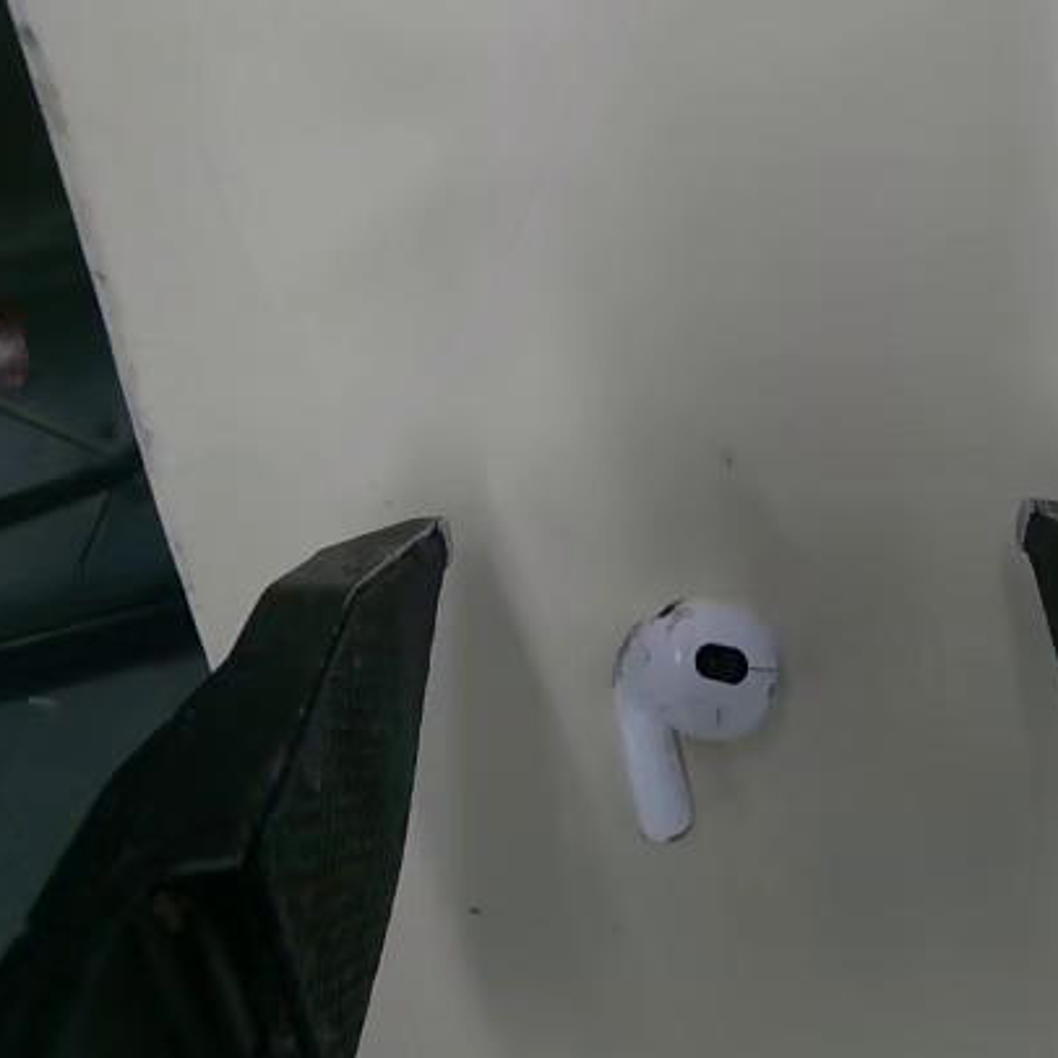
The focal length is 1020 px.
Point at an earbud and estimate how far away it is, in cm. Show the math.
Position in the image: (697, 665)
Edges: (629, 774), (744, 609)
Size in pixels = √((744 - 629)² + (774 - 609)²) = 201 px
True size ≈ 2.4 cm
Depth = focal length · true size / size in pixels = 1020 · 2.4 / 201 = 12.2 cm
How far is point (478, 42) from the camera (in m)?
0.107
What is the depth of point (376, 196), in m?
0.109
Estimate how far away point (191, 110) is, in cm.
10.7
